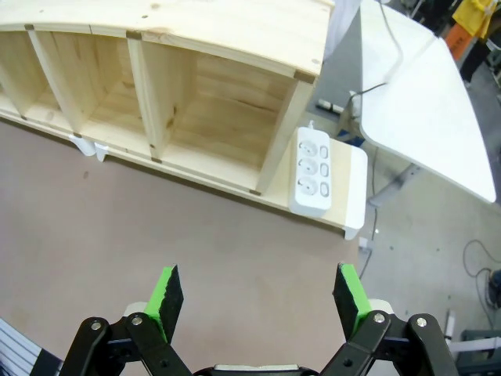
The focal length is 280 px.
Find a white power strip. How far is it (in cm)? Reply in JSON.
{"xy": [319, 172], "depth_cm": 51.5}
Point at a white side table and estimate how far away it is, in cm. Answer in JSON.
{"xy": [423, 117], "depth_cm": 83.0}
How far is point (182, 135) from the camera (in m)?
0.521
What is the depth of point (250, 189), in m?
0.501
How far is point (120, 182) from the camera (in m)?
0.532
